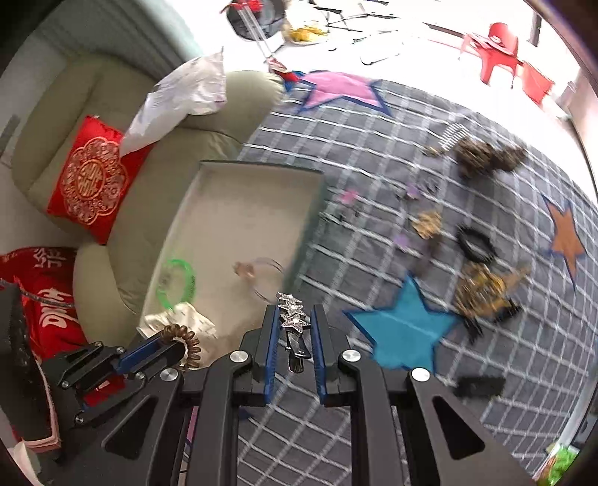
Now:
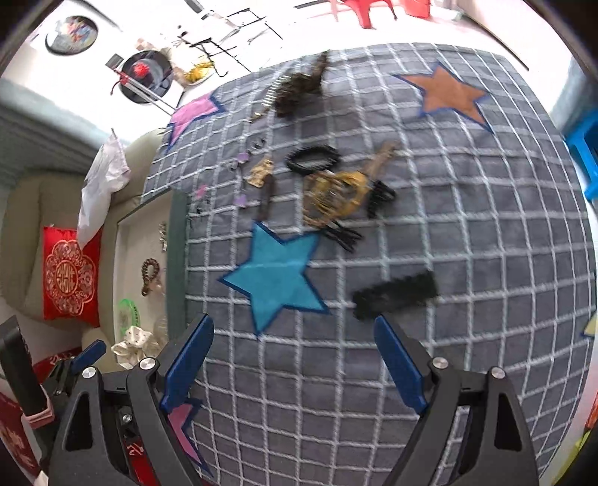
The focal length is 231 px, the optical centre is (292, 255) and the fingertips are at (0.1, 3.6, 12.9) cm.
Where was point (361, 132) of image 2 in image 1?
[513, 241]
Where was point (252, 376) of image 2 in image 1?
[335, 414]
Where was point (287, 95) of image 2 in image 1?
[483, 166]
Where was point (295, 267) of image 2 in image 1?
[430, 338]
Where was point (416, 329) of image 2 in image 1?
[478, 413]
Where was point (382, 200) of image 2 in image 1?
[508, 315]
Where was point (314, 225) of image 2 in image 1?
[462, 311]
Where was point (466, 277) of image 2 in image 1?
[516, 389]
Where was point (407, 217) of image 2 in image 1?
[511, 332]
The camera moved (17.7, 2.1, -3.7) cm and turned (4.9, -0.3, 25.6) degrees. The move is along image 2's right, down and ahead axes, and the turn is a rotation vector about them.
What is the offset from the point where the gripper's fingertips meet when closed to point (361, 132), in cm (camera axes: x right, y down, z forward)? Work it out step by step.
Same point in image 1: (513, 241)
Lens distortion: too large to triangulate
Depth by eye: about 23.9 cm
Right of the camera: about 8.2 cm
Down from the camera: about -14.8 cm
Offset = (right, down, depth) - fingertips = (8.2, -14.8, 23.9) - (0.1, 3.6, 12.9) = (8.1, -18.4, 11.0) cm
Would the fingertips close on that exact spot? no
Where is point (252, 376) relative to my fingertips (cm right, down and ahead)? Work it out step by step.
Same point in image 1: (335, 414)
Lens distortion: too large to triangulate
Depth by eye: about 23.7 cm
Right of the camera: about -4.7 cm
Down from the camera: about 14.0 cm
Offset = (right, down, depth) - fingertips = (-4.7, 14.0, 23.7) - (0.1, 3.6, 12.9) = (-4.8, 10.4, 10.8) cm
Would the fingertips close on that exact spot? no
